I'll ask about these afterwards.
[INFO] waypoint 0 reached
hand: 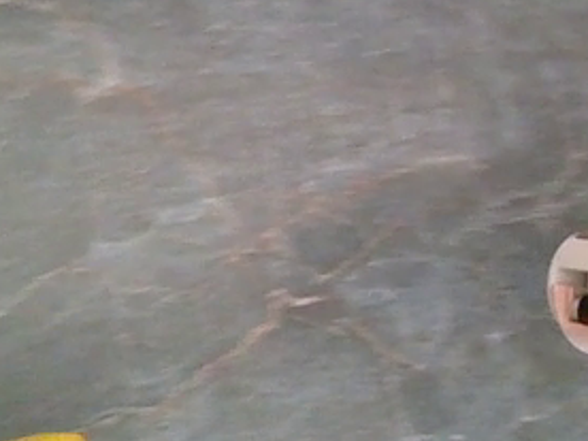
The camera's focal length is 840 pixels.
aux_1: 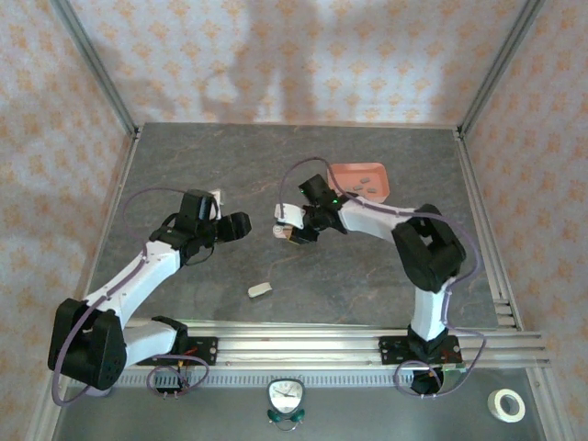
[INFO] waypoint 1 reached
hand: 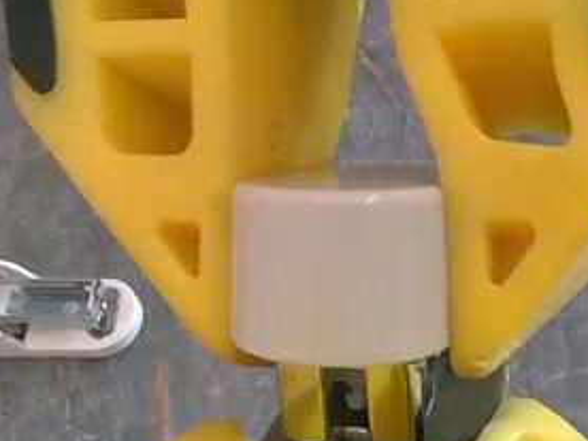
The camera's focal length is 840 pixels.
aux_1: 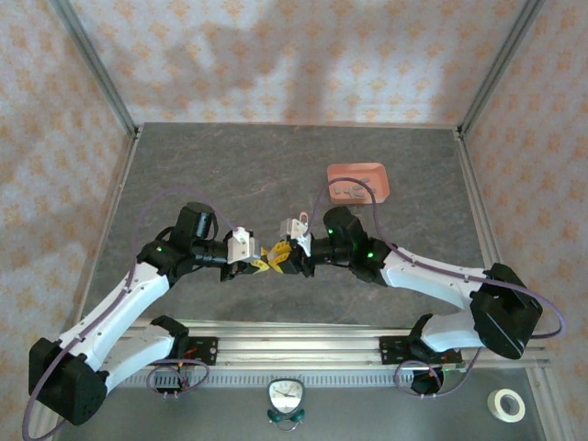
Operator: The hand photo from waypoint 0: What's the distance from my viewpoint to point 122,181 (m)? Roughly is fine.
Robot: The depth is 0.20m.
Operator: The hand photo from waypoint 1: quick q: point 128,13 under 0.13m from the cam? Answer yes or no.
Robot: Yes.
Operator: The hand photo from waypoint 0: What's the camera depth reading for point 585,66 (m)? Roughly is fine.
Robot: Its depth is about 0.26m.
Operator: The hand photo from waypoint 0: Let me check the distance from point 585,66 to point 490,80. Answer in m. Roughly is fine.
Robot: About 0.04m apart.
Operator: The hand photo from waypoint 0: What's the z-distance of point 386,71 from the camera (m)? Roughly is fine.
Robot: Roughly 0.23m from the viewpoint.
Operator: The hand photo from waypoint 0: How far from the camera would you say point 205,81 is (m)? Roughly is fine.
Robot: It's 0.21m away.
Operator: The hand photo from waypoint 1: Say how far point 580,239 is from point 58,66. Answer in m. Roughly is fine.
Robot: Somewhere around 0.06m.
